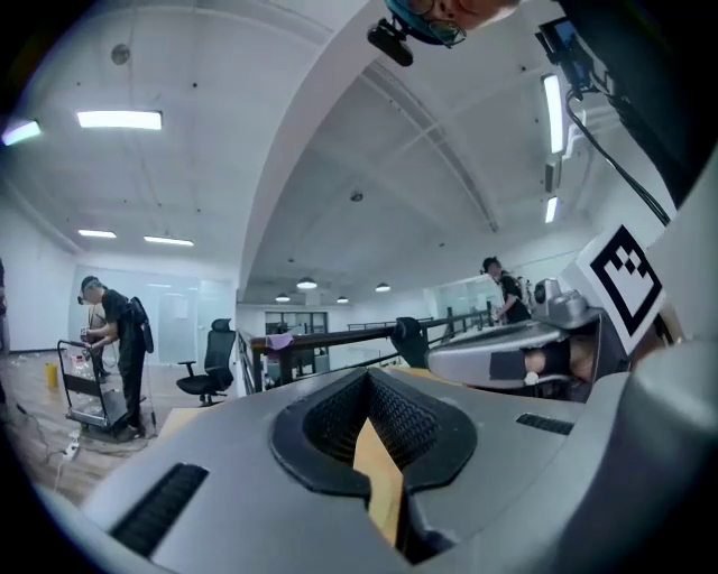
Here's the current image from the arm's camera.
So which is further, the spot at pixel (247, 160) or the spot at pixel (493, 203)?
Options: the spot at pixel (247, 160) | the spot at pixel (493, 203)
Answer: the spot at pixel (493, 203)
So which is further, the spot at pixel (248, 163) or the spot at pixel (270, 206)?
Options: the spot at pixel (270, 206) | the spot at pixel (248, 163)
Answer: the spot at pixel (248, 163)
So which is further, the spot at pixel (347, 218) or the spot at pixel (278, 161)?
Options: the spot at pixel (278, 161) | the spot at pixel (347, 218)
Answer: the spot at pixel (347, 218)
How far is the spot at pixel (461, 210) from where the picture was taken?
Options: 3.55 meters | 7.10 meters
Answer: 3.55 meters
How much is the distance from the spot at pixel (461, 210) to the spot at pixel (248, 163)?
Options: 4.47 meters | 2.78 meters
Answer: 4.47 meters
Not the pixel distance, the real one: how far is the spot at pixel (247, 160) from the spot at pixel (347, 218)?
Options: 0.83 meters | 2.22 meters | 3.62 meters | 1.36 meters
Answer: 2.22 meters
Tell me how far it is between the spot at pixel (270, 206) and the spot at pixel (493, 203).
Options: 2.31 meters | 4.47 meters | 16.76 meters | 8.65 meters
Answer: 4.47 meters
